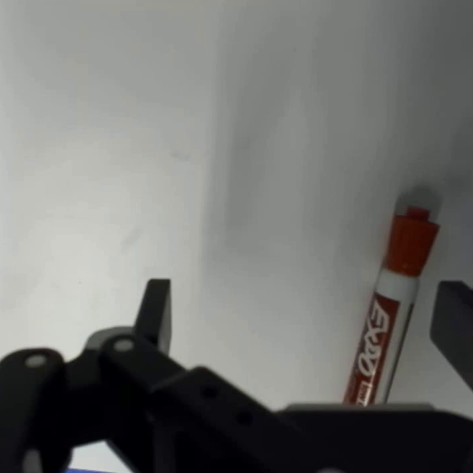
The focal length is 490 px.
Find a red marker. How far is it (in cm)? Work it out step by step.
Position in the image: (410, 237)
Edges: (371, 302), (410, 314)
Size in the image = √((410 - 371)² + (314 - 302)²) = 41 px
Physical size ≈ 1.7 cm
Depth = focal length · physical size / size in the image = 490 · 1.7 / 41 = 20.3 cm
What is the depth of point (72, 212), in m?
0.221
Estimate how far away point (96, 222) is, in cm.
22.1
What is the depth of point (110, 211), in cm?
22.0
